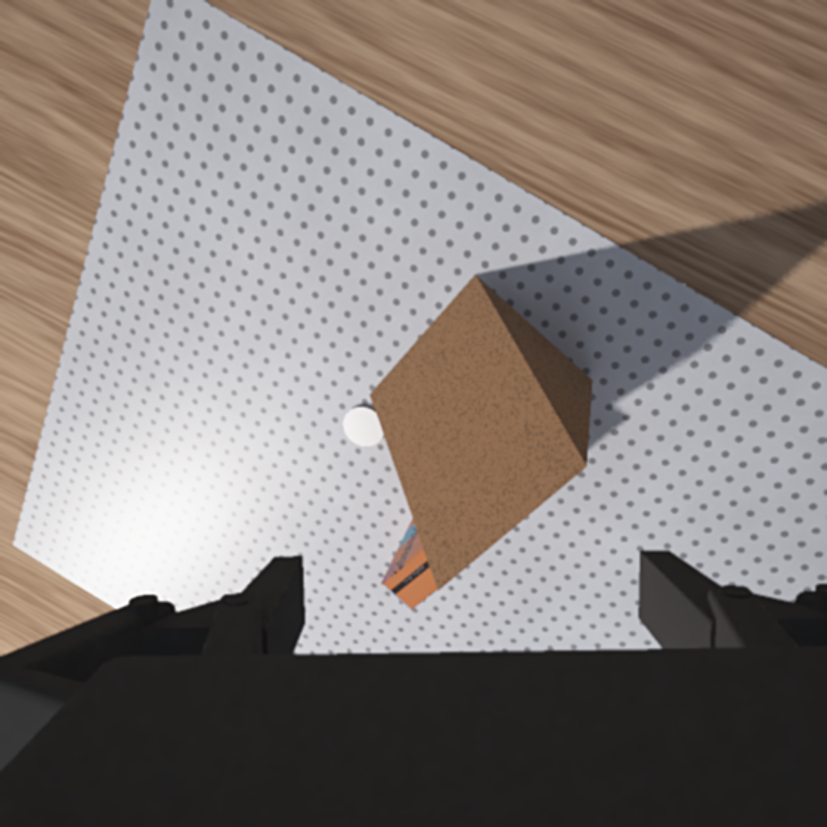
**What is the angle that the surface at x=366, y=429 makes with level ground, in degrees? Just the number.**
0

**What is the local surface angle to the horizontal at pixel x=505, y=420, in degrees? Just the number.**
50

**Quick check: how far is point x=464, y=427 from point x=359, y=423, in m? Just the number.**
0.08

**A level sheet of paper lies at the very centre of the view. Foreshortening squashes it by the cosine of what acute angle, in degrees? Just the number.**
28

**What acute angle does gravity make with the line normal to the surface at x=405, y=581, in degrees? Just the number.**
0

